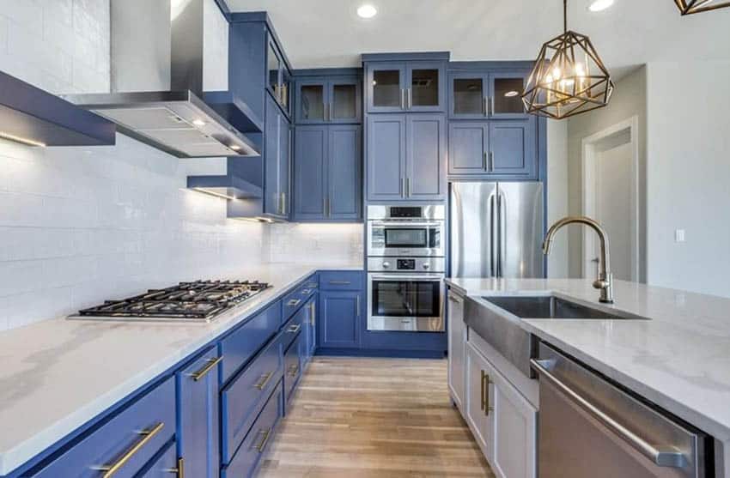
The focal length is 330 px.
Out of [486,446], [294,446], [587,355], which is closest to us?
[587,355]

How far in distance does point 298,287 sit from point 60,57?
5.52 feet

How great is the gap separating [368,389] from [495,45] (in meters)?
3.22

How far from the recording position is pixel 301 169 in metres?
3.49

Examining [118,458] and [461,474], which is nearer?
[118,458]

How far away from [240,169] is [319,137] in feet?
3.98

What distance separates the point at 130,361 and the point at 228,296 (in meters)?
0.71

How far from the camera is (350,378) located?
2785mm

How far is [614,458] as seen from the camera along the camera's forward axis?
733 millimetres

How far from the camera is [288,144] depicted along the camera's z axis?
3.35m

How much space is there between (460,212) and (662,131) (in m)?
2.11

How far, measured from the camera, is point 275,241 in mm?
3867

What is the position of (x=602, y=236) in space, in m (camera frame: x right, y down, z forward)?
(1.01, -0.01, 1.40)

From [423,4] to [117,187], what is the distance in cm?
239

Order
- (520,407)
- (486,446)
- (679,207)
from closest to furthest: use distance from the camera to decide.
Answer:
(520,407) < (486,446) < (679,207)

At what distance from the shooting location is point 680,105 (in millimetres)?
3234

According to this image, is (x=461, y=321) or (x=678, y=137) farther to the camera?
(x=678, y=137)

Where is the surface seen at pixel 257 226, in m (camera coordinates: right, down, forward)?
(-1.12, -0.13, 3.43)

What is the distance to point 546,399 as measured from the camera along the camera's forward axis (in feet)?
3.37

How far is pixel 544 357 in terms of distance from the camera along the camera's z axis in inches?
40.9

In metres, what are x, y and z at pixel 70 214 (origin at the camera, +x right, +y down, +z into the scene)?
(-1.15, -0.10, 1.29)

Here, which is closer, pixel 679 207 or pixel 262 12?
pixel 262 12

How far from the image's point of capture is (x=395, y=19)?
2645mm
